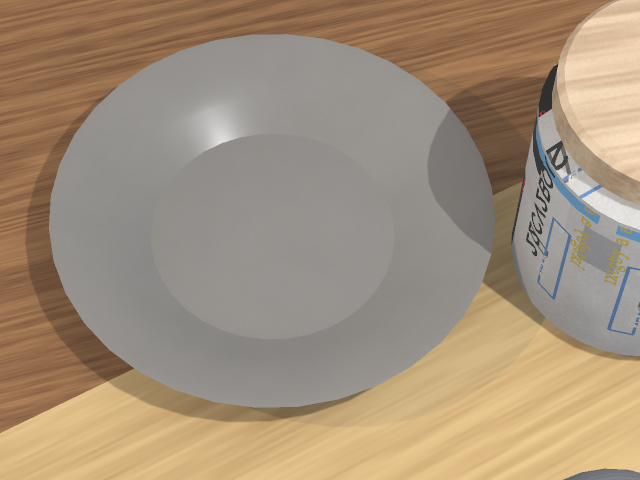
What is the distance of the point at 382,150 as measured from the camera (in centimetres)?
59.2

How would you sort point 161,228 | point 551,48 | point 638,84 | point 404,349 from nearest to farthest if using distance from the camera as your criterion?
point 638,84 → point 404,349 → point 161,228 → point 551,48

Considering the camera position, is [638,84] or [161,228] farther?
[161,228]

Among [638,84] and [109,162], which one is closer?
[638,84]

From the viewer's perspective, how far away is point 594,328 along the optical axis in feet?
1.787

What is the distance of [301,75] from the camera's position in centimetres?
60.1

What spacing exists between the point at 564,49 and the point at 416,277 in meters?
0.099

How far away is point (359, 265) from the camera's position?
0.571 meters

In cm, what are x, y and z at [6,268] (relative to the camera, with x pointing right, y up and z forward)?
(-10.6, -1.0, 57.4)

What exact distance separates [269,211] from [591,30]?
0.444 feet

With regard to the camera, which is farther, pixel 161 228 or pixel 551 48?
pixel 551 48

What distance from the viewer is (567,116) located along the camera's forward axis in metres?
0.490

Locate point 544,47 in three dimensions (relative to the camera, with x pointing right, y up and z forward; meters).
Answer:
(0.083, 0.071, 0.628)

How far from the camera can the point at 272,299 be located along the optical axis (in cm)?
56.4

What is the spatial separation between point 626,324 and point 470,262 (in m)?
0.055

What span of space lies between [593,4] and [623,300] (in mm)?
157

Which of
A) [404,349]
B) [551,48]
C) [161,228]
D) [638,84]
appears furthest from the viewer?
[551,48]

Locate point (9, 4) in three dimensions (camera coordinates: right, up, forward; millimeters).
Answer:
(-116, 88, 635)

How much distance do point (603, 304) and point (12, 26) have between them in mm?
246

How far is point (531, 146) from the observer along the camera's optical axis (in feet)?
1.733

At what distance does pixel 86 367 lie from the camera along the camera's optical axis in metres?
0.554

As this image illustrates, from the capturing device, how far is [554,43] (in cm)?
62.9

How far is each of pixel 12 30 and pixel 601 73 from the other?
0.238 meters
